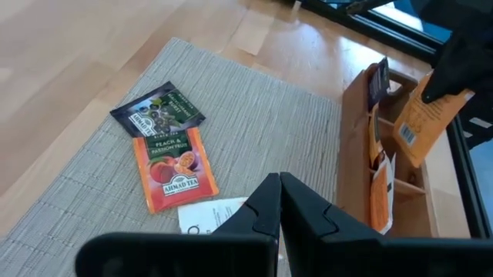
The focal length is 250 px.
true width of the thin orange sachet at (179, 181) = 6.3 cm.
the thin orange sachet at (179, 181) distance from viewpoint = 23.8 cm.
